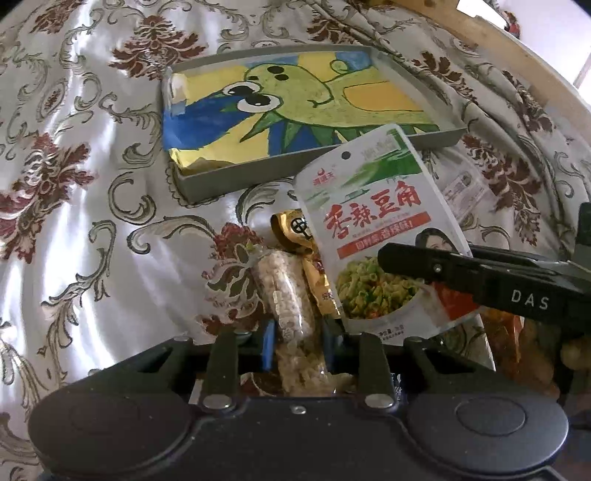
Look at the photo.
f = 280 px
In this image, the depth of the spot at pixel [146, 59] is roughly 29.5 cm.
The estimated depth of the spot at pixel [175, 213] from the camera is 21.9 cm.
Comparing the spot at pixel [231, 287] with the spot at pixel [460, 285], the nearer to the camera is the spot at pixel [460, 285].
